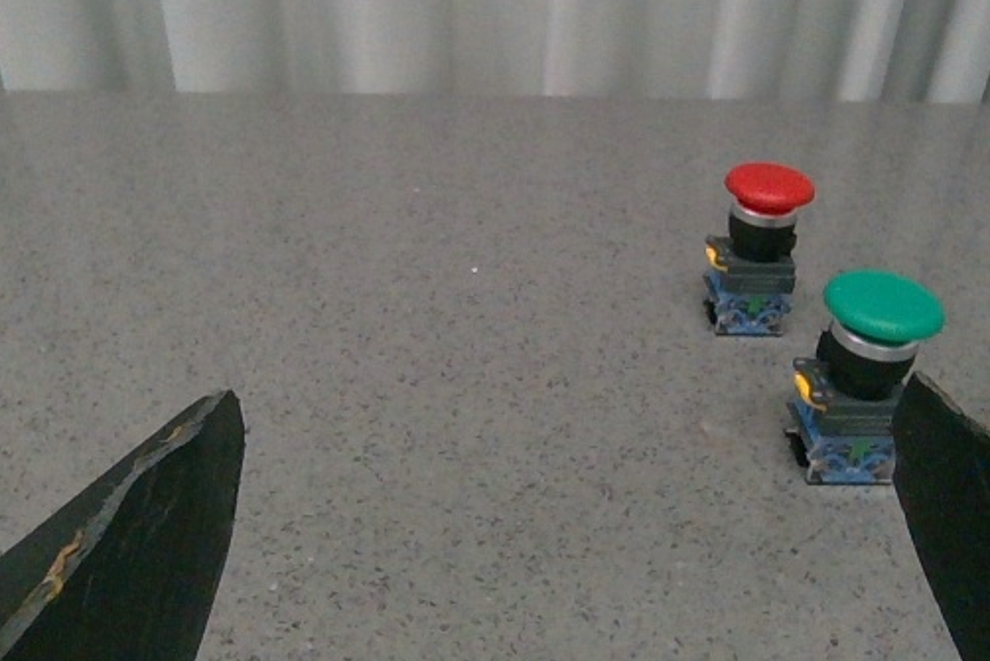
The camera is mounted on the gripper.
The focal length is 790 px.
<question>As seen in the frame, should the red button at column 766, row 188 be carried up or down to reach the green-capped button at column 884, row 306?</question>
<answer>Down.</answer>
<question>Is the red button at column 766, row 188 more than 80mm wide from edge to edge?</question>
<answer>No.</answer>
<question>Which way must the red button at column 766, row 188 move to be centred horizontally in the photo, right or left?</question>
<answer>Left.</answer>
